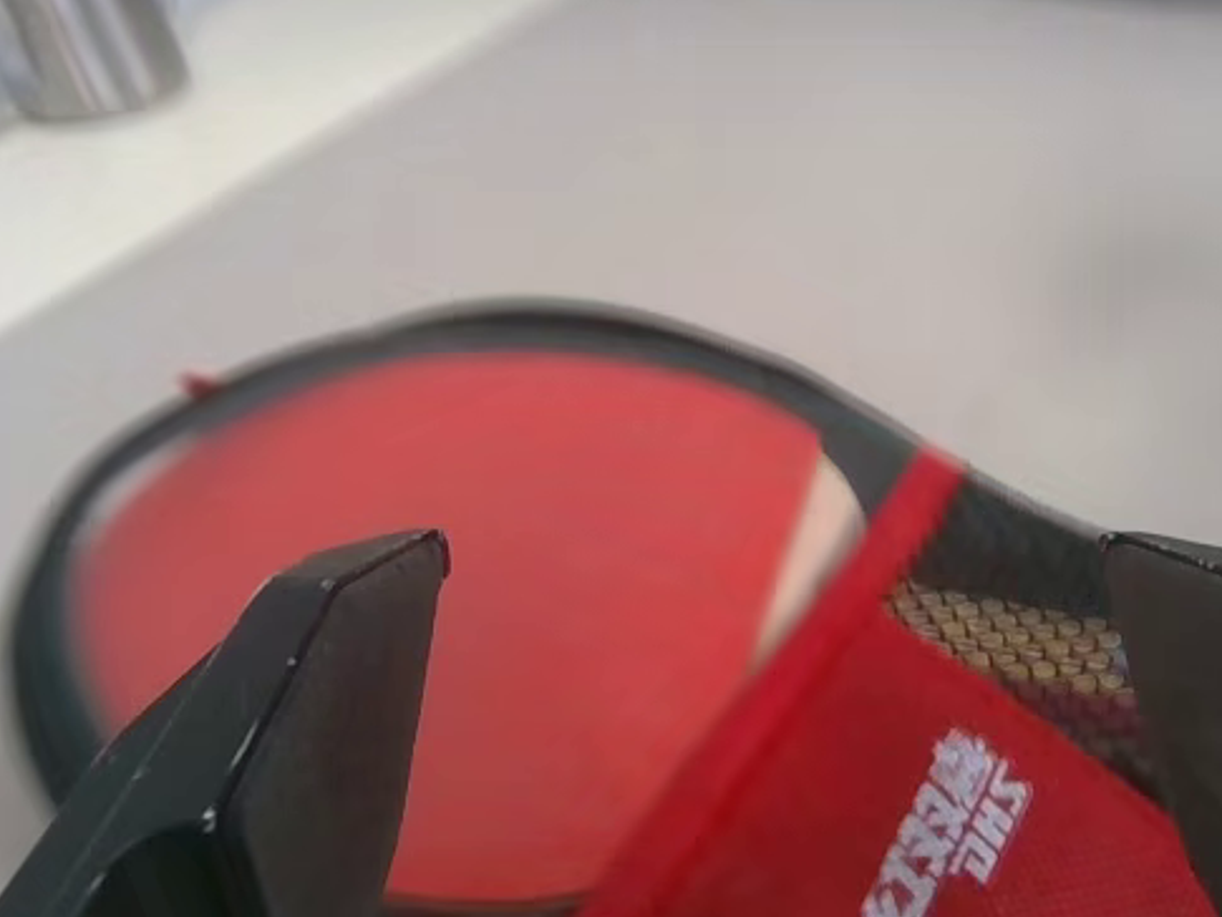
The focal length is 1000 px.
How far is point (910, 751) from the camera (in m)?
0.155
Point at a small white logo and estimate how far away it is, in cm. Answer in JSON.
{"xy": [966, 812], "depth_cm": 14.7}
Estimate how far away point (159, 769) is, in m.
0.062
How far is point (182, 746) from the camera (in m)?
0.063
